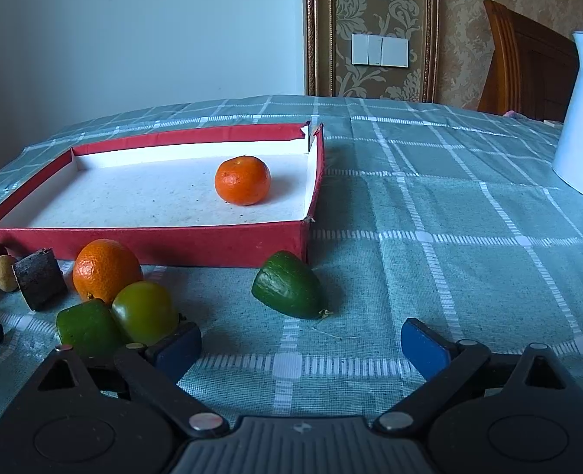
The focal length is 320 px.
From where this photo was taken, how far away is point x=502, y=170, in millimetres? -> 324 mm
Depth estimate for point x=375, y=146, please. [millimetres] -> 366 mm
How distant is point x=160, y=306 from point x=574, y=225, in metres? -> 0.35 m
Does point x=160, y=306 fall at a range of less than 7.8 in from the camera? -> yes
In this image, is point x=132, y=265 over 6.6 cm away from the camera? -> yes
